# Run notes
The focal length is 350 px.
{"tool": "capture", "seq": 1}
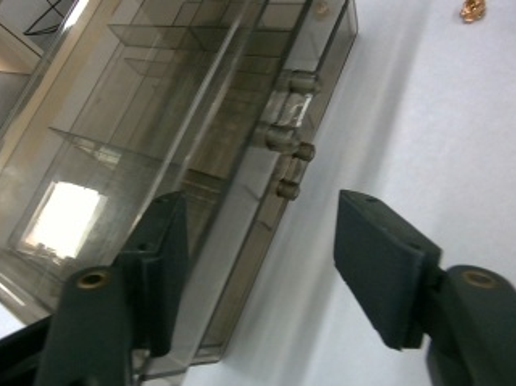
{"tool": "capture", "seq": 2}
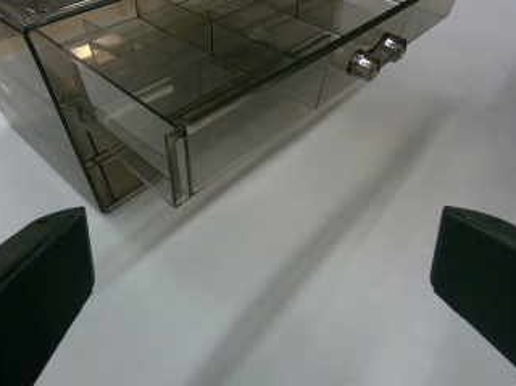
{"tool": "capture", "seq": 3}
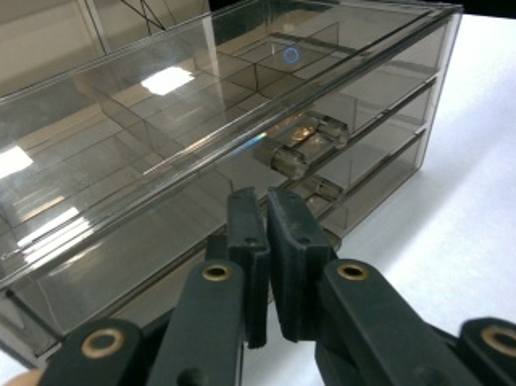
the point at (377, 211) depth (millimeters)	226
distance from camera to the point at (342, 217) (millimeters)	197
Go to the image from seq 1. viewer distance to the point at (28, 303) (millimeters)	129
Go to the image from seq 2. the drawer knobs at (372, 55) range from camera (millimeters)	155
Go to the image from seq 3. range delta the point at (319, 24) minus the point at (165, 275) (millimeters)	137
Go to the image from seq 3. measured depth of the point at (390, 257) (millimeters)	201
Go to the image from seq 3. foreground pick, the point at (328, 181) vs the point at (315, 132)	point at (315, 132)
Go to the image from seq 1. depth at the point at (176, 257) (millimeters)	85
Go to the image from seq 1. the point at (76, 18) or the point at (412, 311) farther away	point at (76, 18)
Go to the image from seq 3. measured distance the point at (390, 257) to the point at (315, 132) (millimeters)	98
